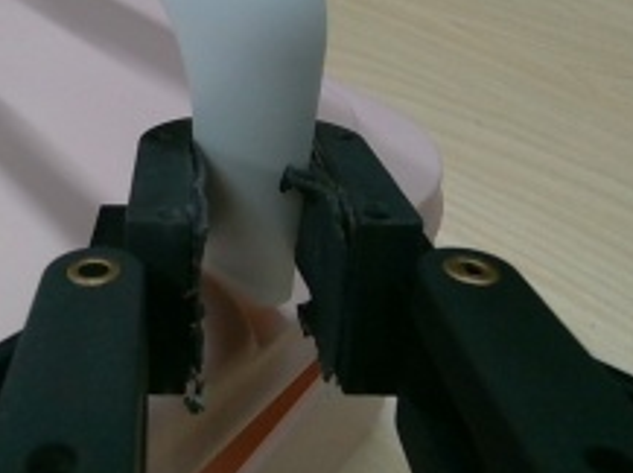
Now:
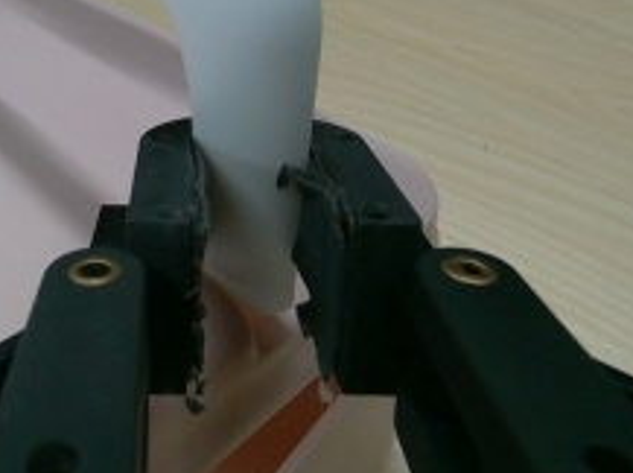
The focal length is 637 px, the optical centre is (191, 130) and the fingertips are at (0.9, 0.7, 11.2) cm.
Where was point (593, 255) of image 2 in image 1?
[582, 230]
